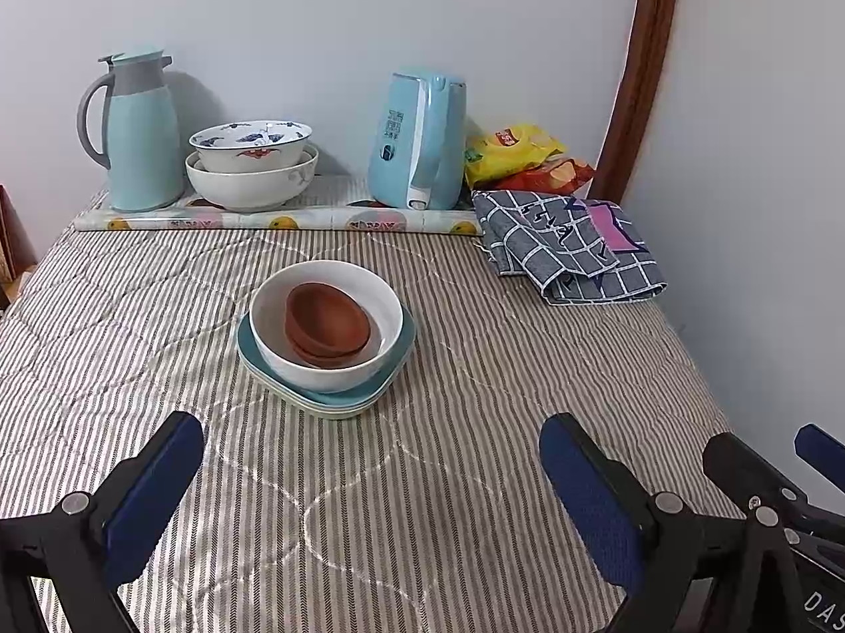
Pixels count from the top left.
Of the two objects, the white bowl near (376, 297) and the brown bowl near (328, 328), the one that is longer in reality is the white bowl.
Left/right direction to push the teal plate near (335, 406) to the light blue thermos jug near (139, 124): left.
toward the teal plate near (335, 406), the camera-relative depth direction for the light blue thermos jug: closer
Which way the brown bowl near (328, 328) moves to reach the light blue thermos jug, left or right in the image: left.
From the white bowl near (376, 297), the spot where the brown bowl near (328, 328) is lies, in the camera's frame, 4.0 cm left, 2.5 cm down and 1.9 cm back.
